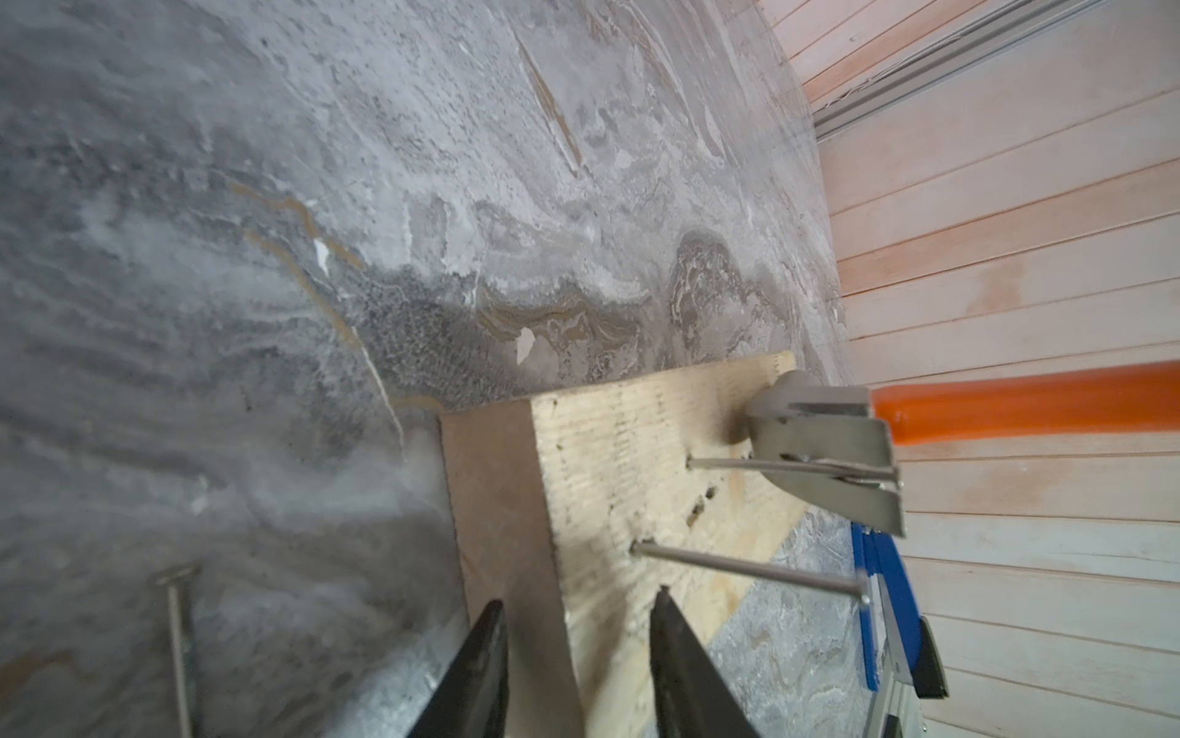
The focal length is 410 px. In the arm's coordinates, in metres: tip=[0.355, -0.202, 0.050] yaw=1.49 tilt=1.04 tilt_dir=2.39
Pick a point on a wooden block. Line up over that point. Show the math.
Wooden block: at (613, 448)
Where the gripper would land: (580, 611)
Offset right in the image ≈ 0.004 m
Offset up in the image ≈ 0.034 m
Image right, in the arm's axes = (cos(yaw), sin(yaw)) = (cos(1.49), sin(1.49)) = (0.081, 0.997)
Image up, in the arm's axes = (-sin(yaw), cos(yaw)) = (-0.997, 0.081)
Move = offset right × image right + offset up × image up = 0.004 × (0.081, 0.997) + 0.034 × (-0.997, 0.081) = (-0.034, 0.007) m
New position = tip + move = (0.355, -0.202) + (-0.034, 0.007) = (0.321, -0.195) m
Length of the move = √((-0.034)² + 0.007²) = 0.035 m
Lined up before the move (within 0.02 m)? 0.035 ≥ 0.02, so no
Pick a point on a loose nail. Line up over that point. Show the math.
Loose nail: at (180, 638)
Where the gripper would land: (580, 611)
Offset right in the image ≈ -0.066 m
Offset up in the image ≈ 0.001 m
Image right, in the arm's axes = (cos(yaw), sin(yaw)) = (cos(1.49), sin(1.49)) = (0.081, 0.997)
Image up, in the arm's axes = (-sin(yaw), cos(yaw)) = (-0.997, 0.081)
Move = offset right × image right + offset up × image up = -0.066 × (0.081, 0.997) + 0.001 × (-0.997, 0.081) = (-0.006, -0.066) m
New position = tip + move = (0.355, -0.202) + (-0.006, -0.066) = (0.349, -0.268) m
Length of the move = √((-0.006)² + (-0.066)²) = 0.066 m
Lined up before the move (within 0.02 m)? 0.066 ≥ 0.02, so no
